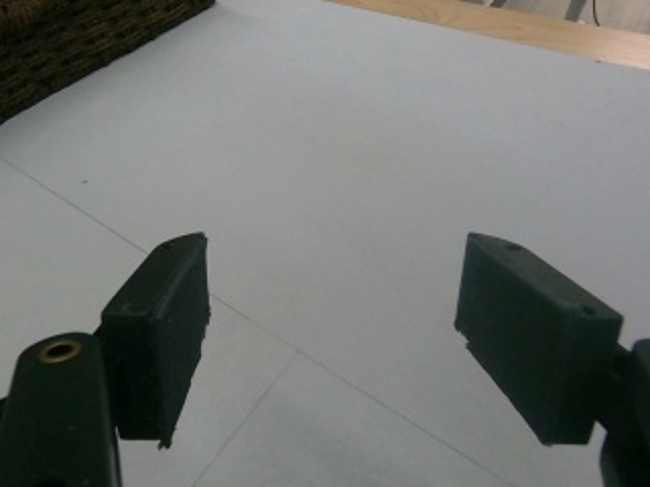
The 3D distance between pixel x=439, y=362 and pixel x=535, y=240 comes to 0.08 metres.
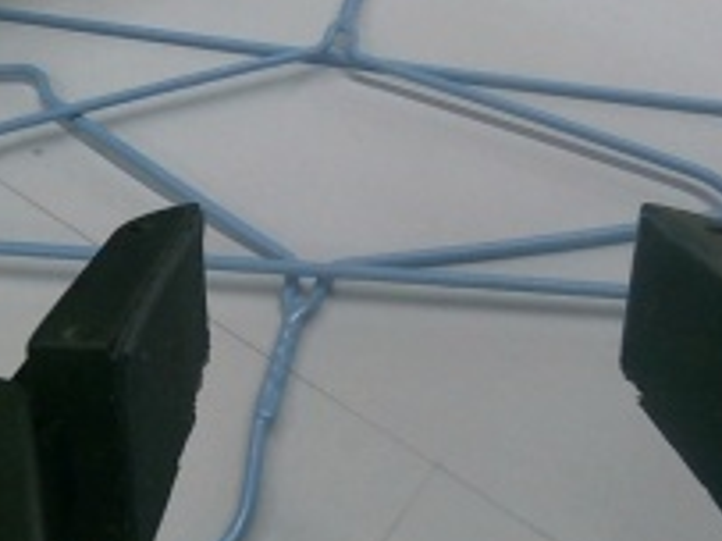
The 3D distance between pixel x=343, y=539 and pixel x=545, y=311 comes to 0.08 metres.
